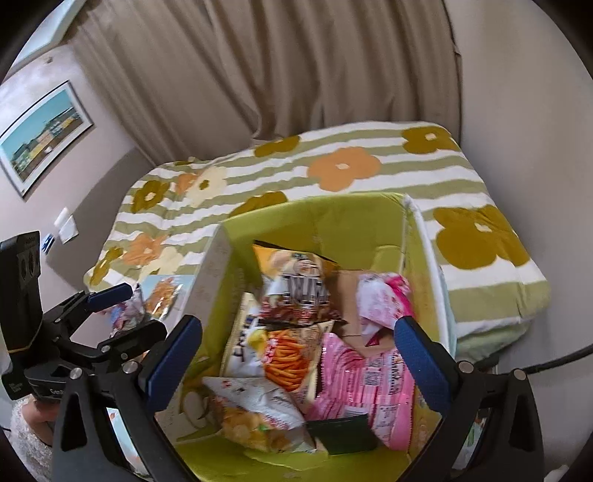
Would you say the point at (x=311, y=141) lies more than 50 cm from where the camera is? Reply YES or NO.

YES

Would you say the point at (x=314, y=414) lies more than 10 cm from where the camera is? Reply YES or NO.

YES

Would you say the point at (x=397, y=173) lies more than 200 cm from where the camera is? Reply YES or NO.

NO

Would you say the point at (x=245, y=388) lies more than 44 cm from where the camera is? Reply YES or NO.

NO

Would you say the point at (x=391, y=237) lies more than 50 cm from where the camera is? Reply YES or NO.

NO

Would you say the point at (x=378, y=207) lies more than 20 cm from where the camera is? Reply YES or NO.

YES

